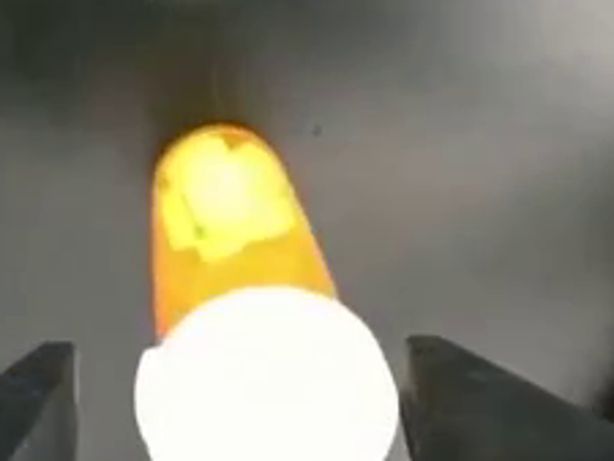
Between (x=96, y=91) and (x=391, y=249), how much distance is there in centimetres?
5.8

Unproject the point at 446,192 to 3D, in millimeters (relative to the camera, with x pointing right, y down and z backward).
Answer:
(23, -7, -156)

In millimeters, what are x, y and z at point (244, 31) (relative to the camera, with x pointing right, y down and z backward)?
(-10, -31, -137)

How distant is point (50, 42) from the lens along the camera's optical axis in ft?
0.438

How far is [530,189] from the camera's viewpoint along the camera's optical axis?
0.158 m

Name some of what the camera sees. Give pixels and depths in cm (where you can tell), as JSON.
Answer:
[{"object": "white cap", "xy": [263, 405], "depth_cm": 8.8}, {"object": "upright orange medicine bottle", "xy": [225, 214]}]

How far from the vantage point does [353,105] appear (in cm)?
14.6

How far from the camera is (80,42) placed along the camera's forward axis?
134mm

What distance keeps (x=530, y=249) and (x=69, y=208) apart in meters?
0.081

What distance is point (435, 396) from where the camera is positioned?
0.317ft

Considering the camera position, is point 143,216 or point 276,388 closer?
point 276,388

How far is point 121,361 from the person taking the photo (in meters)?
0.163

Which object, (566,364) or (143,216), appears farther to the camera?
(566,364)

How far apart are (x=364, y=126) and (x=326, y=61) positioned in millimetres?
13

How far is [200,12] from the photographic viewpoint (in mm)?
135

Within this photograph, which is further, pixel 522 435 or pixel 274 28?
pixel 274 28

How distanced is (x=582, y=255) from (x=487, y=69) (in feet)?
0.133

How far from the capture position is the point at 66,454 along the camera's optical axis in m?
0.094
